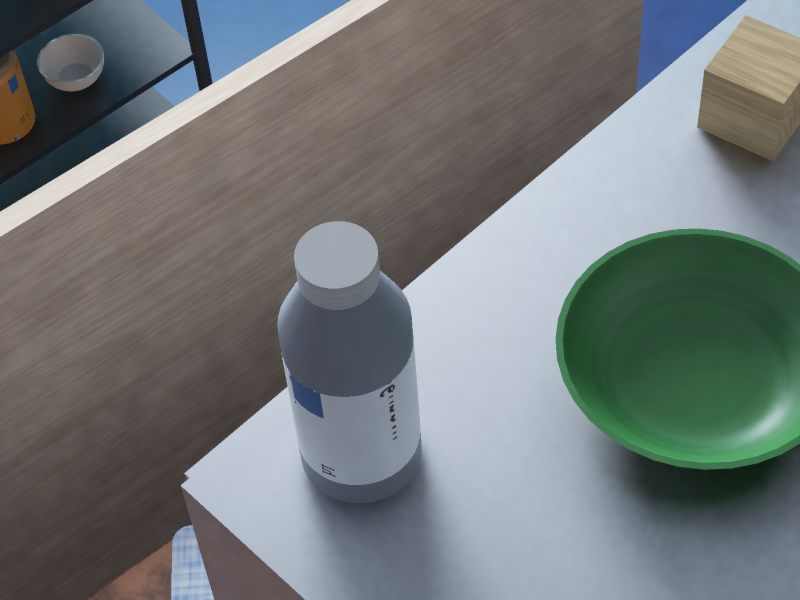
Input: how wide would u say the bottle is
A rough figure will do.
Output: 5 cm
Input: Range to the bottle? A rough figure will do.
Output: 67 cm
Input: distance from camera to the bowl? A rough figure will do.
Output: 78 cm
